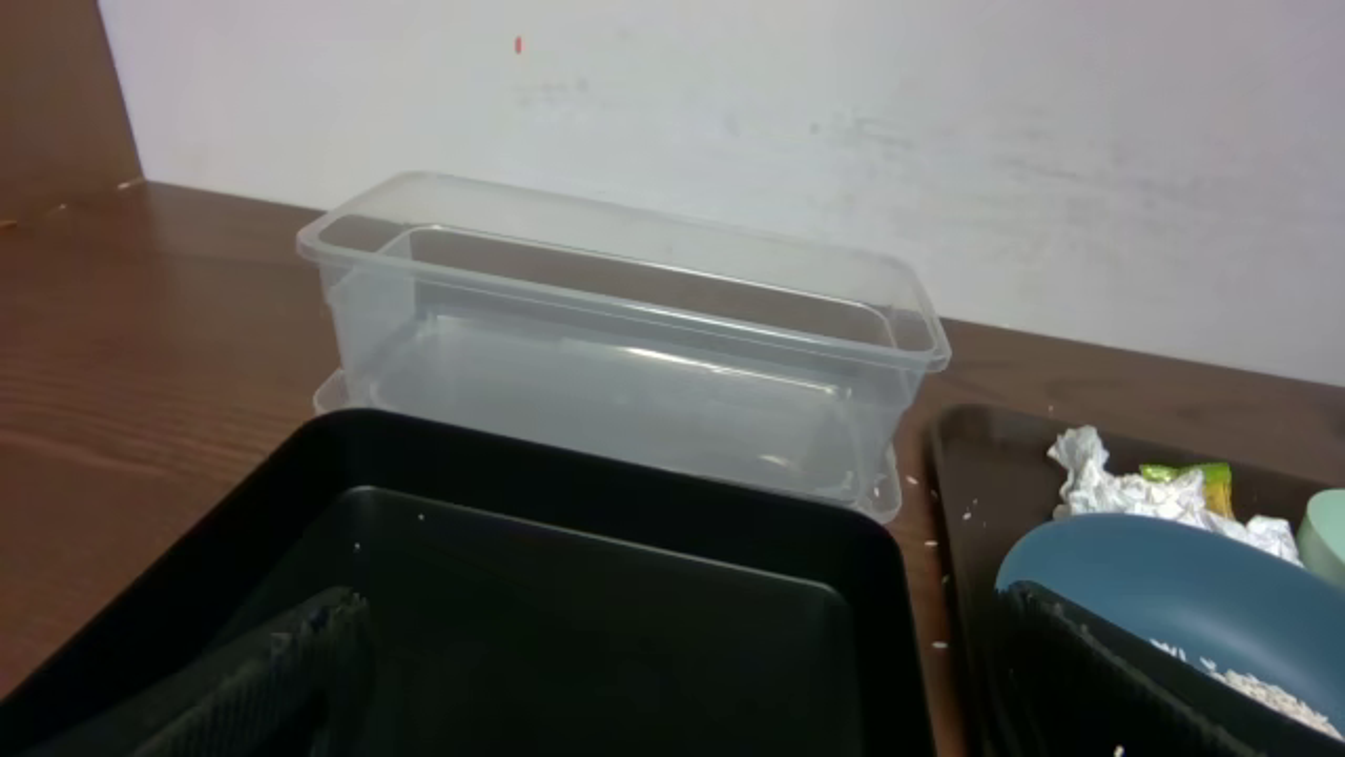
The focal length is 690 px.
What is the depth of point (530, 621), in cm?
28.4
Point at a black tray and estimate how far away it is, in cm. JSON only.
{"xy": [627, 610], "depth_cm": 29.5}
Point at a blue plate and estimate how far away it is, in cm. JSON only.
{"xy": [1192, 589], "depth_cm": 31.5}
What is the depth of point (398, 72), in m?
0.54
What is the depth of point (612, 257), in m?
0.43
